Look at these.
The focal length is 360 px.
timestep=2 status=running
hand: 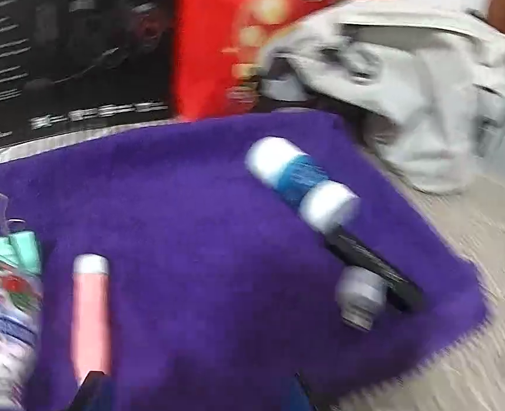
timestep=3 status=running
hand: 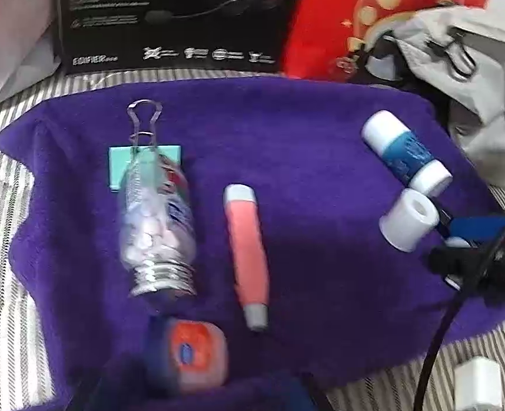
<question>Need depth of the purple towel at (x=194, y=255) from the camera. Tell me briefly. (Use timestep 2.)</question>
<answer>Somewhere near 22.1 cm.</answer>
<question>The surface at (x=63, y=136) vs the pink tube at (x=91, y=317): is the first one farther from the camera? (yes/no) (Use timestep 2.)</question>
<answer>Yes</answer>
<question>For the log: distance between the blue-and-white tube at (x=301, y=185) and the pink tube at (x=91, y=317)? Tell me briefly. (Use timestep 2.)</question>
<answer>It's about 15.8 cm.</answer>
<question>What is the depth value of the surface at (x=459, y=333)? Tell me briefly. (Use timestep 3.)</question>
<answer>Roughly 20.1 cm.</answer>
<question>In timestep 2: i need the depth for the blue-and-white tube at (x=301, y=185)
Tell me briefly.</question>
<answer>24.8 cm from the camera.</answer>
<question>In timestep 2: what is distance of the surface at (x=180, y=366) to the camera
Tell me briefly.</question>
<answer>Maybe 16.7 cm.</answer>
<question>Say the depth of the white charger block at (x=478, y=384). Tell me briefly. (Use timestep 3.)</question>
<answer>Approximately 16.4 cm.</answer>
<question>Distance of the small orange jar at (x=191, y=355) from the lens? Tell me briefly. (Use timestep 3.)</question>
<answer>Maybe 13.8 cm.</answer>
